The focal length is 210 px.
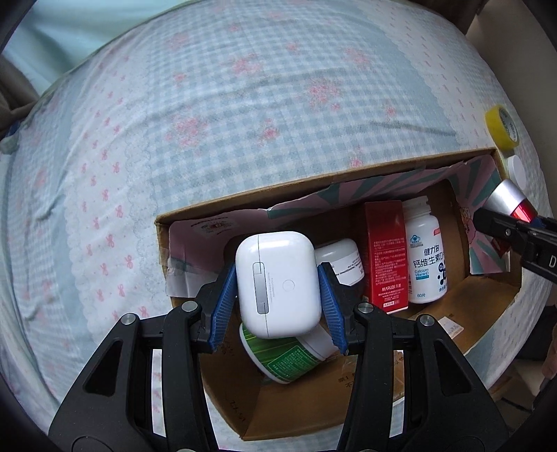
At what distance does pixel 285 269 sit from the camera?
10.1 cm

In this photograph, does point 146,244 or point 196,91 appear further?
point 196,91

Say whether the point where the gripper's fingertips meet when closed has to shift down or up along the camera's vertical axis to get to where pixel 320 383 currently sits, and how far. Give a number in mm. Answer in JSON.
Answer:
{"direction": "down", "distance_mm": 112}

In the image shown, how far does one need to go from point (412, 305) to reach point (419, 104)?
272 mm

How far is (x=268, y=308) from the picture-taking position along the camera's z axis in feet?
0.308

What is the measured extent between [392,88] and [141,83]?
369 millimetres

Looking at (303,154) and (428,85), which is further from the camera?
(428,85)

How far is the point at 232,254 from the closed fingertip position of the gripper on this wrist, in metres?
0.075

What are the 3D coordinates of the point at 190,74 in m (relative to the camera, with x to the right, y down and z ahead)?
(-0.121, -0.188, 0.229)

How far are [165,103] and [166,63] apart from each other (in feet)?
0.302

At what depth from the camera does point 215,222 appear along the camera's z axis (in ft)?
0.443

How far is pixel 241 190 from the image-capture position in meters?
0.209

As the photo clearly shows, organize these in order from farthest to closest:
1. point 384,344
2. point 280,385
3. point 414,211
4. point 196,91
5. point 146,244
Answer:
point 196,91 → point 146,244 → point 414,211 → point 280,385 → point 384,344

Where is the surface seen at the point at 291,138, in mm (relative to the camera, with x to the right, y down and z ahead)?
(13, -78, 218)

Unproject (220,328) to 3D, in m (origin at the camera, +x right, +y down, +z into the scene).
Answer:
(-0.023, 0.045, 0.072)

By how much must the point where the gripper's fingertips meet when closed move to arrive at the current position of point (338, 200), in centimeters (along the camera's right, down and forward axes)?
(4.7, -4.4, 3.3)

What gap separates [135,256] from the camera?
7.64 inches

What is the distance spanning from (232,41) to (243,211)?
0.946ft

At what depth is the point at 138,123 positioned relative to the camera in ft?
0.712

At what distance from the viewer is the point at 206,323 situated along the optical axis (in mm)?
67

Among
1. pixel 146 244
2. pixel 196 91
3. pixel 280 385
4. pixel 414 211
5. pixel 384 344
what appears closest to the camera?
pixel 384 344

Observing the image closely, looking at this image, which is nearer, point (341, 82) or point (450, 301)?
point (450, 301)

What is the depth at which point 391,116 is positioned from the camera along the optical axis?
227 millimetres

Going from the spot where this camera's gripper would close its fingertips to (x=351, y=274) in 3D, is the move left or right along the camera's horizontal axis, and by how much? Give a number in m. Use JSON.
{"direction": "right", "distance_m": 0.055}

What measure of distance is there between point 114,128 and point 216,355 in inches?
11.91

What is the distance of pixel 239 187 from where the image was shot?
0.209 meters

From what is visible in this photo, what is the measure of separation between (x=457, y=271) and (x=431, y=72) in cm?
33.8
